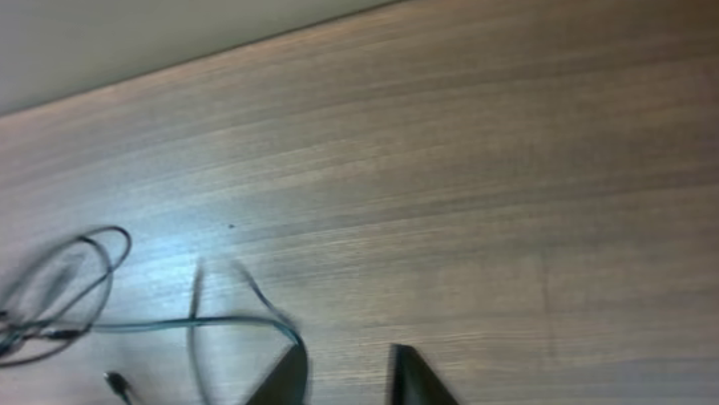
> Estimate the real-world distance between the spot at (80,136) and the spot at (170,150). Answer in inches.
5.4in
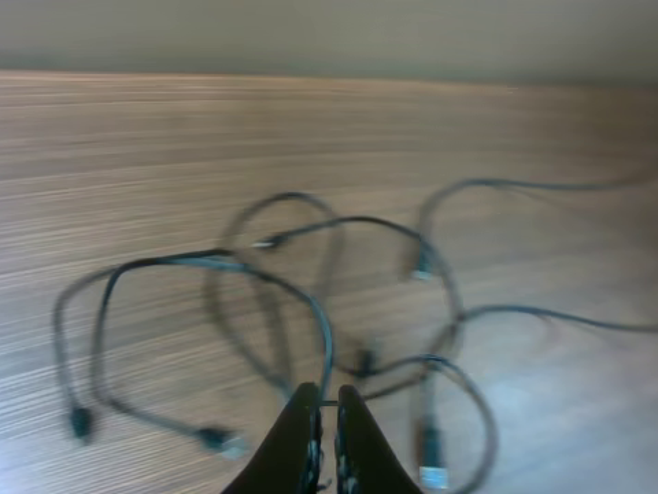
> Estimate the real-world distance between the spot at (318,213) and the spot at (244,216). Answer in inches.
2.5in
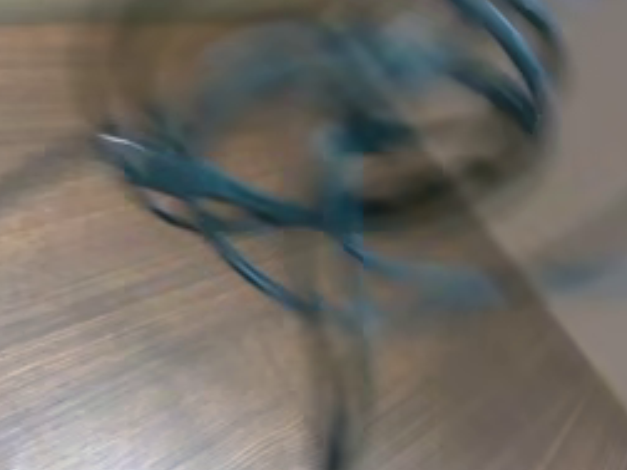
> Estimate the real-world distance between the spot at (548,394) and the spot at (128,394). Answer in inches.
20.0in
